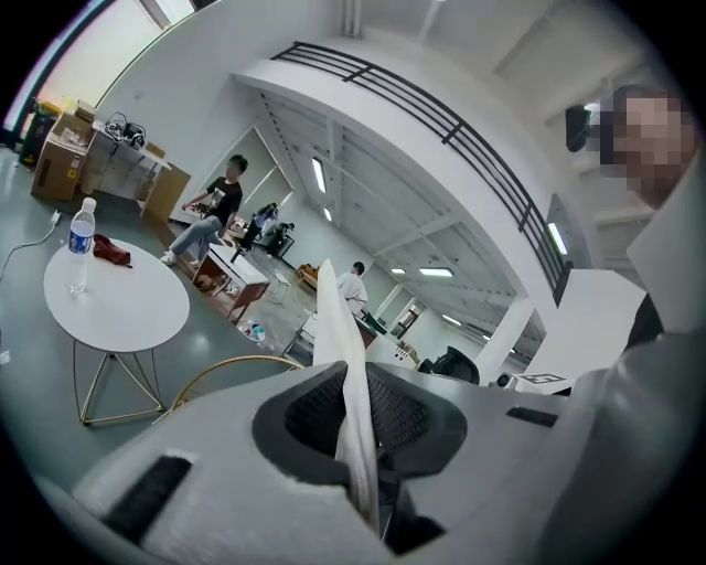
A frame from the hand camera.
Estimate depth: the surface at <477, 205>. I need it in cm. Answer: 138.5 centimeters
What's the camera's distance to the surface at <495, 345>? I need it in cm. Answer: 160.5 centimeters
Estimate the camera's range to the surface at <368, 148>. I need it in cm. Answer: 190.8 centimeters
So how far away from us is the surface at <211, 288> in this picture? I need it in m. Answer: 1.730 meters
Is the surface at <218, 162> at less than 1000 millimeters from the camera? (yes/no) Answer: no
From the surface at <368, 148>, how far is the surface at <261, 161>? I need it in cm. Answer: 312.3 centimeters
